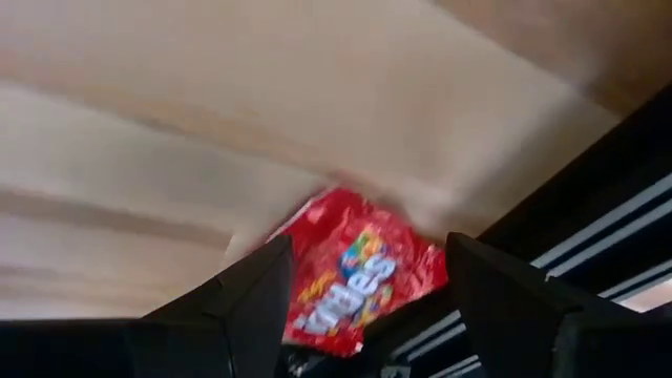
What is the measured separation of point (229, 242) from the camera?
0.403ft

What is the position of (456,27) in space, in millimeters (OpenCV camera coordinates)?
(24, -34, 72)

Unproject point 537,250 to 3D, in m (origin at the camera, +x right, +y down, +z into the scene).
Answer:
(0.067, 0.021, 0.117)

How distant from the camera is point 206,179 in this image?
98 millimetres

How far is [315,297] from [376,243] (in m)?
0.031

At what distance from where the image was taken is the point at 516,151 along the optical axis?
10.2cm

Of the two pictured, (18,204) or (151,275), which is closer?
(18,204)

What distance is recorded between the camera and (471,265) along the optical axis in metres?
0.087

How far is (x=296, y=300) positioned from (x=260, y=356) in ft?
0.154

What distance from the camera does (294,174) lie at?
0.101 m

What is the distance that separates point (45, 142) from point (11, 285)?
0.088 m

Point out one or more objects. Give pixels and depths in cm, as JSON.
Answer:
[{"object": "packet", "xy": [357, 275], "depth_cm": 11.9}]

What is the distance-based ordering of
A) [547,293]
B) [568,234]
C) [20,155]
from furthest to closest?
1. [568,234]
2. [20,155]
3. [547,293]

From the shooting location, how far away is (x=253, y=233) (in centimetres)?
12.0

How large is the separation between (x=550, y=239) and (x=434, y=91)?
6.9 cm

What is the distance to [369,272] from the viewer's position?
0.120 m

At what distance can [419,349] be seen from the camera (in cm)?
16.9
